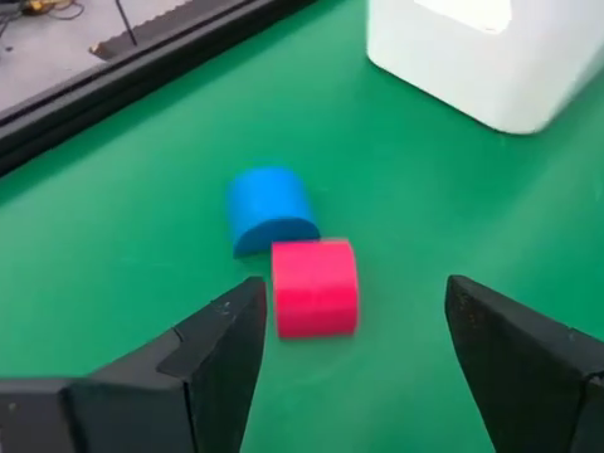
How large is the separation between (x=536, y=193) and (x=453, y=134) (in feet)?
0.176

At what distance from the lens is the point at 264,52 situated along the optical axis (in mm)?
270

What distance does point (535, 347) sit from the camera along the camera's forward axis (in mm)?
67

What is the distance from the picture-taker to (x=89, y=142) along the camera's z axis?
0.705 ft

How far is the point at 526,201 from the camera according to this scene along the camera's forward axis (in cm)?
19.0

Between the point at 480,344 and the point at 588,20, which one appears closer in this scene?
the point at 480,344

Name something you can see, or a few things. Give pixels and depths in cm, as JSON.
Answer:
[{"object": "white tray", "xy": [502, 50], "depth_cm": 18.9}]

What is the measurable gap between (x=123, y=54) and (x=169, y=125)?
0.186 feet

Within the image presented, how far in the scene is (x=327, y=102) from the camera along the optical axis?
23.7 cm

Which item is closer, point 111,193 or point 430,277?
point 430,277

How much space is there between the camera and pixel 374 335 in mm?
150

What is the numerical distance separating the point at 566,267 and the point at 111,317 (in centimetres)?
18.5

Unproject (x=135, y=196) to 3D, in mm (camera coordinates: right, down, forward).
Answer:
(-77, -14, 192)

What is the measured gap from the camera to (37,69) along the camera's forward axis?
1711 millimetres

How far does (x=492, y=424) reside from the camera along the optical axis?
0.082 metres

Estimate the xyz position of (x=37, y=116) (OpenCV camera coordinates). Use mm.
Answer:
(-130, -54, 204)

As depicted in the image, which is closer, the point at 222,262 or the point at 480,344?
the point at 480,344

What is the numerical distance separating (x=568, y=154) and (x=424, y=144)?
0.250ft
